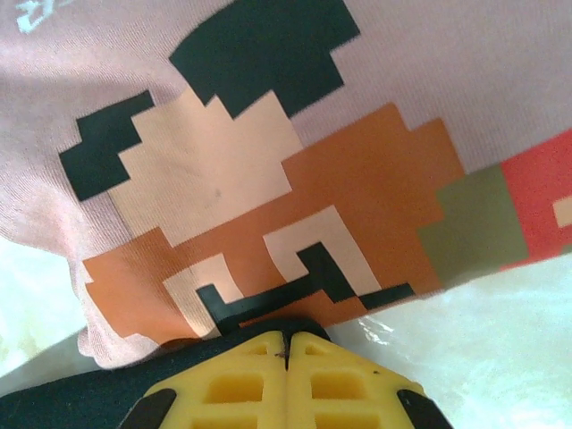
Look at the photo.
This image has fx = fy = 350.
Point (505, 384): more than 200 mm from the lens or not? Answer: No
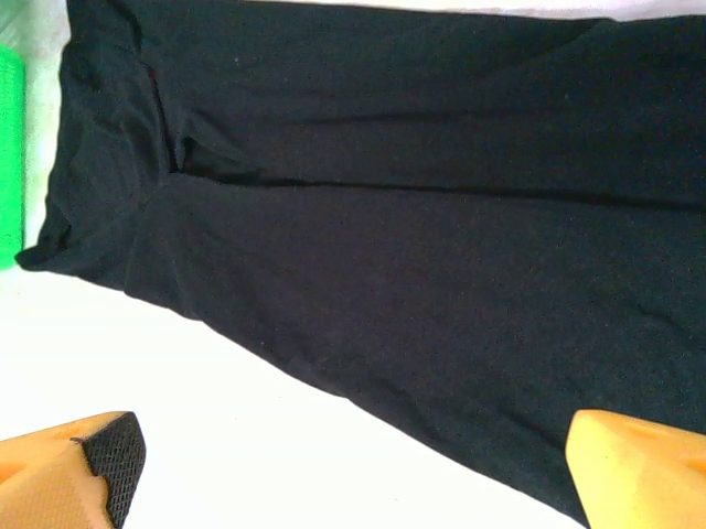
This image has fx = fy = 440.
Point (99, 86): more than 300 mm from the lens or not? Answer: Yes
